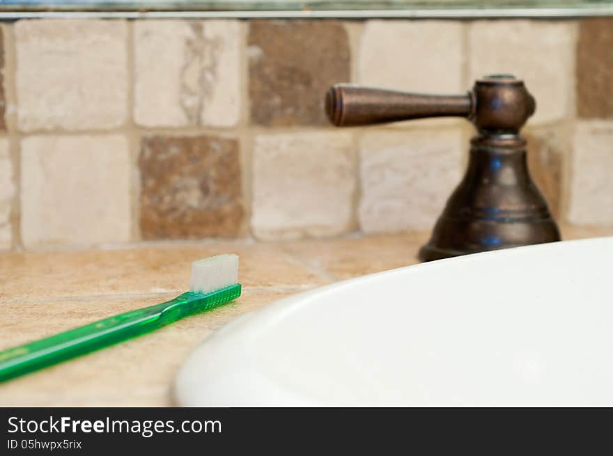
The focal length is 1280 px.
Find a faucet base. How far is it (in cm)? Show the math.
Location: (492, 205)
Endpoints: (430, 260), (525, 143)
Size in the image = √((525 − 430)² + (260 − 143)²) = 151 px
Actual size ≈ 6.4 cm
Distance from the camera = focal length × actual size / size in the image = 1280 × 6.4 / 151 = 54.3 cm
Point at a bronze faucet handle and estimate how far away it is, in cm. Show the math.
Location: (474, 106)
Endpoints: (327, 106), (534, 104)
Size in the image = √((534 − 327)² + (106 − 104)²) = 207 px
Actual size ≈ 8.7 cm
Distance from the camera = focal length × actual size / size in the image = 1280 × 8.7 / 207 = 53.8 cm
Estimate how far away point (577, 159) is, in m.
0.64
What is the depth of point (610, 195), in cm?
64.3
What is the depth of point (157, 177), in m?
0.59
